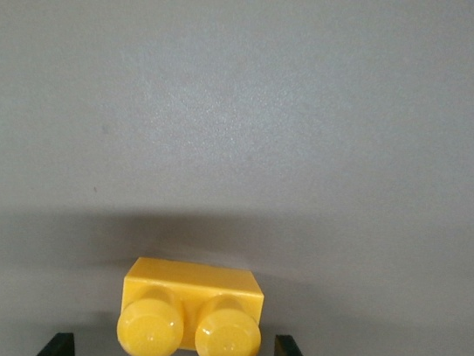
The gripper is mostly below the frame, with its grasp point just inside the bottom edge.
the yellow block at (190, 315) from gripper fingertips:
1 inch.
